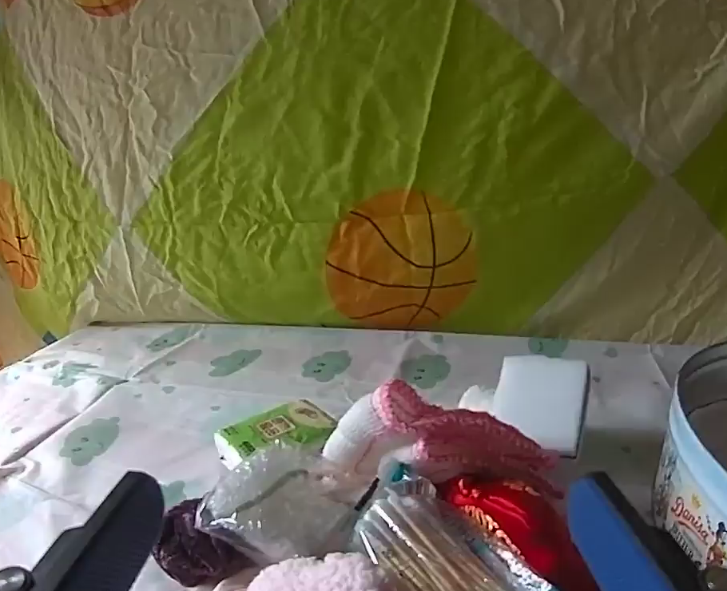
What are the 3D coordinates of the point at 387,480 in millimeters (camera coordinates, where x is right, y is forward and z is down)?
(12, 228, 91)

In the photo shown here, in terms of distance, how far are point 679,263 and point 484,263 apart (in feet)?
0.663

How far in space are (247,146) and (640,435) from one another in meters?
0.425

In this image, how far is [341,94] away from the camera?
1.373ft

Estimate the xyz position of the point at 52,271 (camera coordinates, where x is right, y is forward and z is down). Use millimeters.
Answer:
(-427, 576, -42)

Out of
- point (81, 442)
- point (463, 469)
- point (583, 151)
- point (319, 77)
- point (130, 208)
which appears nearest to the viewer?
point (463, 469)

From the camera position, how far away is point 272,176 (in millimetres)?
460

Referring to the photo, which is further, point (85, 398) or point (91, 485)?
point (85, 398)

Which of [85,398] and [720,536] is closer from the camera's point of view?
[720,536]

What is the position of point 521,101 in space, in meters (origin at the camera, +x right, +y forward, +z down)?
(0.135, 0.383, -0.169)

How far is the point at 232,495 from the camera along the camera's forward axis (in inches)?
7.66

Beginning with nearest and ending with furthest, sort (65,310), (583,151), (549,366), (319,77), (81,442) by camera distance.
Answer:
(549,366) → (81,442) → (583,151) → (319,77) → (65,310)

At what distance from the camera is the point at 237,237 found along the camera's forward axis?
49.2 cm

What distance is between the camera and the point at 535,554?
0.153 meters

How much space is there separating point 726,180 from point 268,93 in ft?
1.472

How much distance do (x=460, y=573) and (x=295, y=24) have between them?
448 mm

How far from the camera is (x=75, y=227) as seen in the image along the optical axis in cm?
54.0

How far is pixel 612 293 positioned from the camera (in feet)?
1.438

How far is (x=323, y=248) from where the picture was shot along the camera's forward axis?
1.554 ft

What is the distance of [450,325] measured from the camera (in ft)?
1.608

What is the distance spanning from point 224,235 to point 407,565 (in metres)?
0.400

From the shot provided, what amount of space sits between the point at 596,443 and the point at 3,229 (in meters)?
0.773
